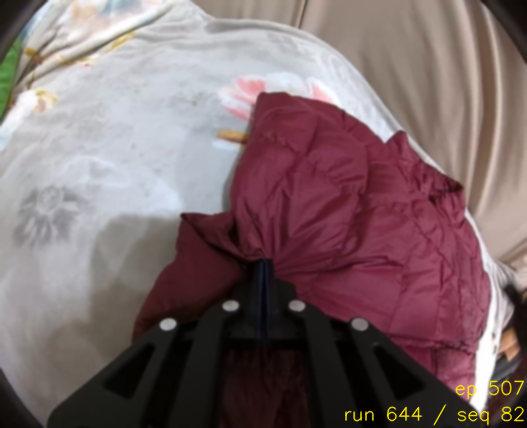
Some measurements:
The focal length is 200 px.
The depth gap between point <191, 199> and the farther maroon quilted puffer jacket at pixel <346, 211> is 2.5 cm.
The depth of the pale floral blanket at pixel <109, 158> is 11.3 cm.
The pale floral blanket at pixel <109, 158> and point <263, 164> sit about 11.5 cm from each other.
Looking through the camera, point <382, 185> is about 17.5 cm away.
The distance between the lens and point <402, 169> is 22.6 cm.
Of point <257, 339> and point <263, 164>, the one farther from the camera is point <263, 164>.
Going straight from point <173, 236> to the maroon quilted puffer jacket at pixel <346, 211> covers 12.3 cm.
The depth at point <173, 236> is 10.5 cm.
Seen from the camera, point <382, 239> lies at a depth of 14.6 cm.
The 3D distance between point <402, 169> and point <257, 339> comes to 27.5 cm.
